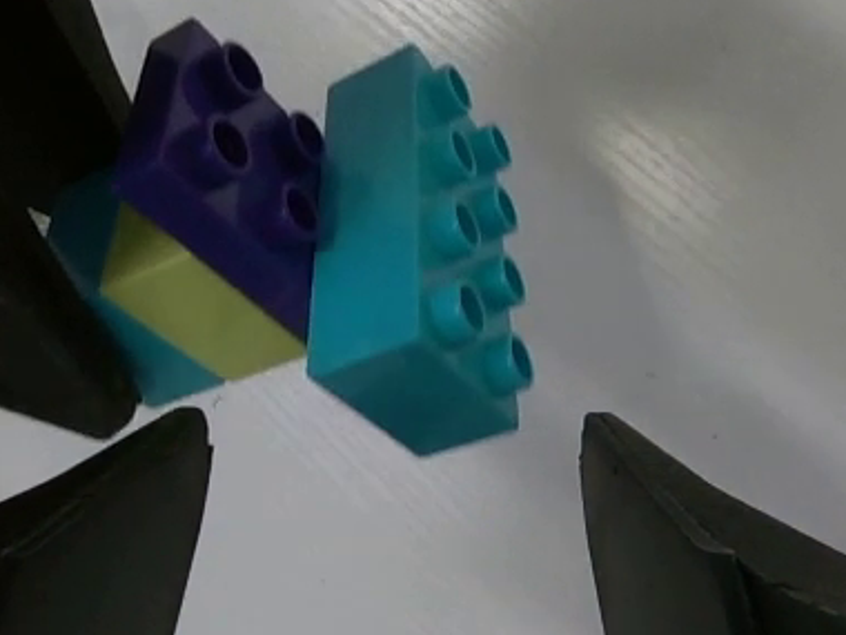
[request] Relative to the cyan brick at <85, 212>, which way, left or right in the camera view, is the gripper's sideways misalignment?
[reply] Right
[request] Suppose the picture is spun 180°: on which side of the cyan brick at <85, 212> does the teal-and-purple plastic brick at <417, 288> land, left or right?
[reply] Left
